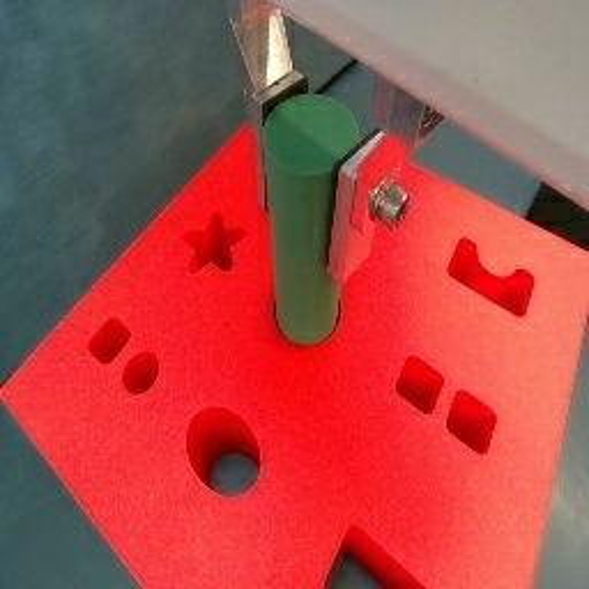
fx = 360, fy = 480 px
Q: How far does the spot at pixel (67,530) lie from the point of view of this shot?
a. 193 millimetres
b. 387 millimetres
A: a
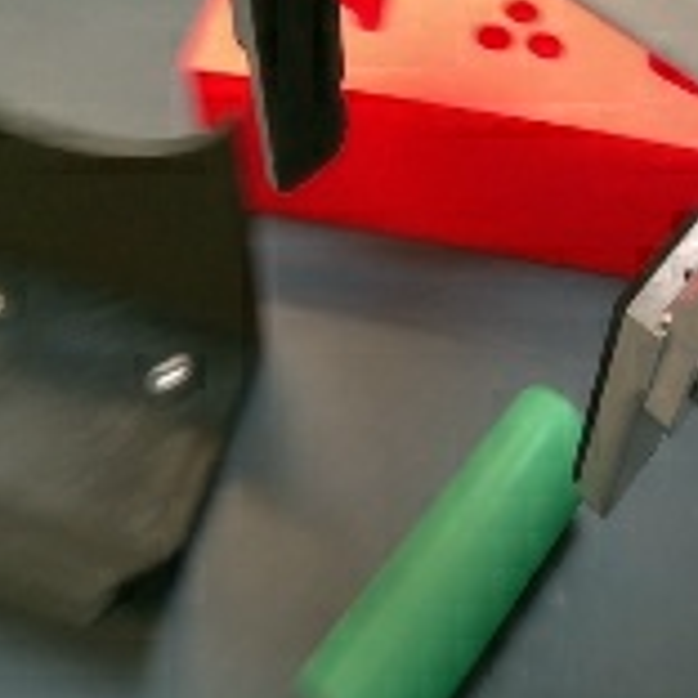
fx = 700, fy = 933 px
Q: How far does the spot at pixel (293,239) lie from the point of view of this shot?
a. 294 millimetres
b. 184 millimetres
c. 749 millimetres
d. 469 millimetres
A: a
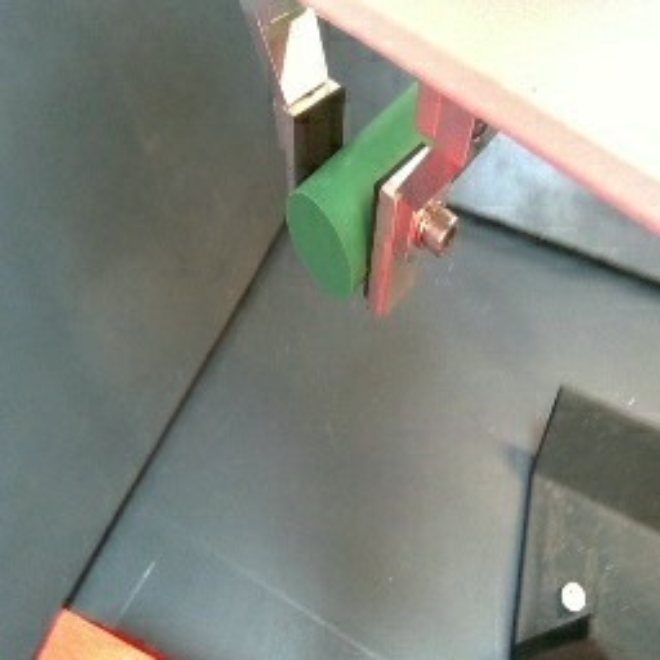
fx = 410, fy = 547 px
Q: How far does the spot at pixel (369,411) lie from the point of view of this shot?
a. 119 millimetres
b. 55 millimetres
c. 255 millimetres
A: c
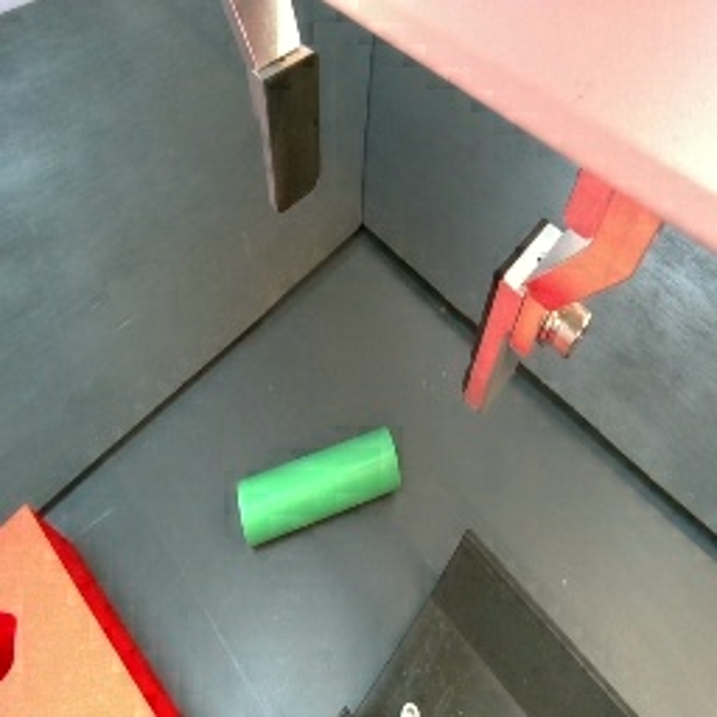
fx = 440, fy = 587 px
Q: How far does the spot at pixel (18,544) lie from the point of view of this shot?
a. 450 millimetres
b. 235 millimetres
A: b
